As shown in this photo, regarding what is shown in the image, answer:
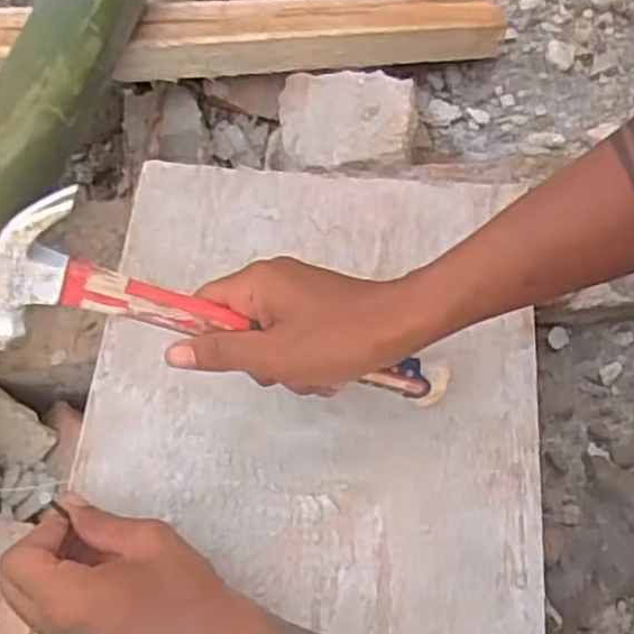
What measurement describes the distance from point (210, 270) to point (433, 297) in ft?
0.687

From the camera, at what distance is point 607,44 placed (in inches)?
31.01

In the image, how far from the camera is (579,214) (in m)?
0.373

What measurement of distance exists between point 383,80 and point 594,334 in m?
0.298

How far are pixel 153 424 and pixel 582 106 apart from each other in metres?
0.533

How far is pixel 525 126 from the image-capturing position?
29.78 inches

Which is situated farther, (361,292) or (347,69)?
(347,69)

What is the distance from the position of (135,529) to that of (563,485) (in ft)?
1.135

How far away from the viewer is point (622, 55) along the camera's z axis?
77.9cm

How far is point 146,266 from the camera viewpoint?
0.556 meters

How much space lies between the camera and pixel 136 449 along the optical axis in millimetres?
495

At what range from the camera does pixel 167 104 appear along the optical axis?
0.759 m

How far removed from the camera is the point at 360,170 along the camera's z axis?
0.696 meters

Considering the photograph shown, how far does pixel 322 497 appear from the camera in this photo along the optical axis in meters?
0.477

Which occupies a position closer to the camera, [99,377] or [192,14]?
[99,377]

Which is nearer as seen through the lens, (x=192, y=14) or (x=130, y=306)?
(x=130, y=306)

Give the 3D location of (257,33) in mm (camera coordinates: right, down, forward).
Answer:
(-53, -255, 717)

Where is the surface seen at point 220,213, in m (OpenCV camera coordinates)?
(-0.071, -0.076, 0.586)

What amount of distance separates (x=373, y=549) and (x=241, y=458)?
0.328 feet

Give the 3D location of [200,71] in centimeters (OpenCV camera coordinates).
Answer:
(-10.5, -22.3, 72.6)

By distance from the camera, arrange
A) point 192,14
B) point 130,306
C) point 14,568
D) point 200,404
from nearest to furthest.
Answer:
1. point 14,568
2. point 130,306
3. point 200,404
4. point 192,14

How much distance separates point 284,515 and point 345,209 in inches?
9.26

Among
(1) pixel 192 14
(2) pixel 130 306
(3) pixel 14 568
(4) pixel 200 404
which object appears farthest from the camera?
(1) pixel 192 14
